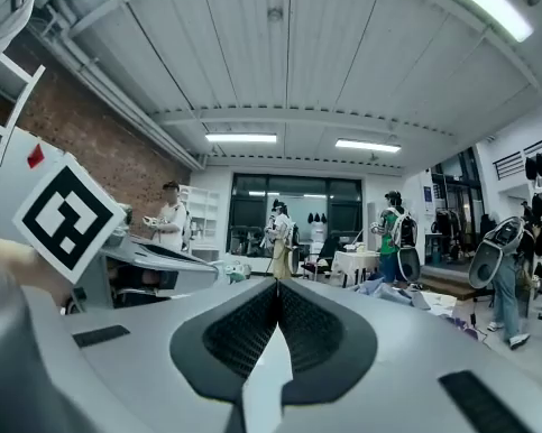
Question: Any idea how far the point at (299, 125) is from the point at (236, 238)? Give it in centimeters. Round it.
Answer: 300

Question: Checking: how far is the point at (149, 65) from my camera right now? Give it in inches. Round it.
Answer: 54

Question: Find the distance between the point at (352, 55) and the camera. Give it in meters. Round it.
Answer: 1.18

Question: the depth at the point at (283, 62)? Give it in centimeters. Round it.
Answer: 142

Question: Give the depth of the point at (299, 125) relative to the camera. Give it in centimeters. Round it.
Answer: 262

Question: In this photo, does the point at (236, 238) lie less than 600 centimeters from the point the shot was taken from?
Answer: yes

